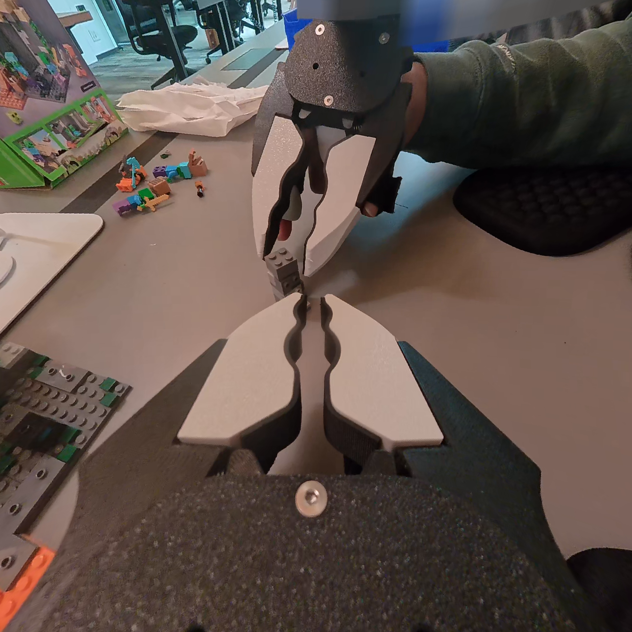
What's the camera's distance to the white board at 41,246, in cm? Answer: About 27.3 cm.
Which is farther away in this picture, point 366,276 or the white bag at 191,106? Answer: The white bag at 191,106.
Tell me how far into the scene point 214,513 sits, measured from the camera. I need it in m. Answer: About 0.047 m from the camera.
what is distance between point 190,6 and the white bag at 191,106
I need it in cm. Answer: Roughly 308.4 cm.
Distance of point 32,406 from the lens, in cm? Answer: It's roughly 17.1 cm from the lens.
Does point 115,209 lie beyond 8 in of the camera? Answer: yes
